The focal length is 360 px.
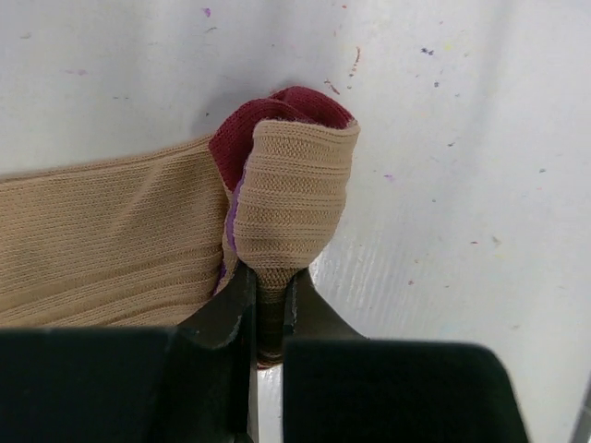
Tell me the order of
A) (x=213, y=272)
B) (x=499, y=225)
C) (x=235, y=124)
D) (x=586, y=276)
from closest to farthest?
(x=235, y=124), (x=213, y=272), (x=499, y=225), (x=586, y=276)

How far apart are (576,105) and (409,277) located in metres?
0.136

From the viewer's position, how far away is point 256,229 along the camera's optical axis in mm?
117

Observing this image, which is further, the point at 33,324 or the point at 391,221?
the point at 391,221

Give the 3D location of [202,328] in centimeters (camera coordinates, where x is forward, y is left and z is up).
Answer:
(7.8, 2.0, -2.3)

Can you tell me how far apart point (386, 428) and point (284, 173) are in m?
0.090

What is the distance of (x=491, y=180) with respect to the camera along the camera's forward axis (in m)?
0.194

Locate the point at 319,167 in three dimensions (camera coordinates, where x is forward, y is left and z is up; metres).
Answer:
(0.116, -0.008, 0.018)

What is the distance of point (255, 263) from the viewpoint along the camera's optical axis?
0.393ft

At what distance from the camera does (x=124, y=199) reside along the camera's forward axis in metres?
0.144

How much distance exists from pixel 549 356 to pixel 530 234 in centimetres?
8.6

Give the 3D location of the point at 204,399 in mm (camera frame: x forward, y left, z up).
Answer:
(46, 12, -23)

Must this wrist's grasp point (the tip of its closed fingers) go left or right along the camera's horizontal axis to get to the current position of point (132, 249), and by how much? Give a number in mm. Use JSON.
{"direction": "left", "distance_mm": 60}

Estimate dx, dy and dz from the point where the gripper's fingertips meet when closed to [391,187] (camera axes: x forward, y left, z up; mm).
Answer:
(30, -54, 36)

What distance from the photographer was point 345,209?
175 millimetres

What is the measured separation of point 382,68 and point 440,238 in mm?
91

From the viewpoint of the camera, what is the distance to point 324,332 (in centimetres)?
7.7

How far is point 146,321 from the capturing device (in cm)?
15.4

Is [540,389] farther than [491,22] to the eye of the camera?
Yes

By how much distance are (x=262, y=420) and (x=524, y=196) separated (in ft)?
0.623

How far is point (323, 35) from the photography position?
6.22 inches

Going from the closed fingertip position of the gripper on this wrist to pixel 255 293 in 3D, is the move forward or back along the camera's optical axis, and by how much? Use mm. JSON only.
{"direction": "back", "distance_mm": 45}

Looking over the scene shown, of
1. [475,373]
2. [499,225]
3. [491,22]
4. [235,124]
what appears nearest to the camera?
[475,373]

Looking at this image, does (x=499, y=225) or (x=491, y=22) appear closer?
(x=491, y=22)

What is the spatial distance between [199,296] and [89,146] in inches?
2.99

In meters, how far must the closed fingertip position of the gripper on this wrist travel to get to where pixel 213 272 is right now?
0.030

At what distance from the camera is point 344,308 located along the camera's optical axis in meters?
0.184
